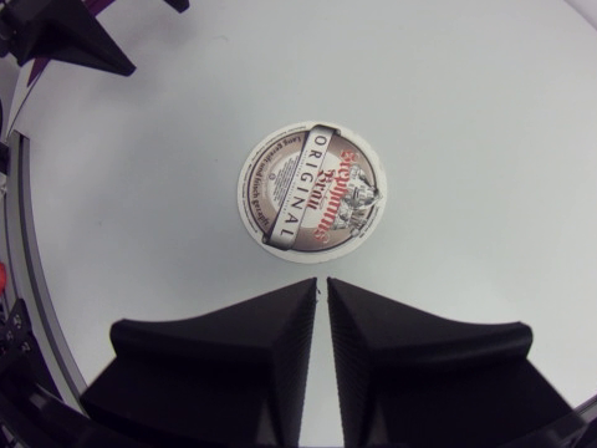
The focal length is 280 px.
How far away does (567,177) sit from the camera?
0.517 ft

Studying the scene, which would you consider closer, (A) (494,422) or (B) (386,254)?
(A) (494,422)

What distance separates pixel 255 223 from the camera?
0.189 m

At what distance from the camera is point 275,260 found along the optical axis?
7.18 inches

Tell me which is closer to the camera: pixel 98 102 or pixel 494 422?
pixel 494 422

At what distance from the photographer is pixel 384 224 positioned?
176 mm

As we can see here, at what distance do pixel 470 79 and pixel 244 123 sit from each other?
0.647ft

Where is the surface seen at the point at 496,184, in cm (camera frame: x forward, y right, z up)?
(16.9, 14.4, 2.7)

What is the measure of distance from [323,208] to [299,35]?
0.555 ft

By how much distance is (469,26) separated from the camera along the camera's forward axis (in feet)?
0.662

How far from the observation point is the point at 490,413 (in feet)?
0.107

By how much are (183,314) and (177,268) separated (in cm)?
3.3

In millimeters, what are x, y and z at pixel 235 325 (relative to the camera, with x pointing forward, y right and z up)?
(62, -15, -23)

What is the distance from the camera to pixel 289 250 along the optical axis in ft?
0.596

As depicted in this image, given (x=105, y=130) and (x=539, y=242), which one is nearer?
(x=539, y=242)

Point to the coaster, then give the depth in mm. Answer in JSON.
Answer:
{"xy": [311, 188], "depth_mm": 188}

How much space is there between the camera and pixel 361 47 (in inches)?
8.21

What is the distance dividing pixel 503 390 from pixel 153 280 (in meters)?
0.216
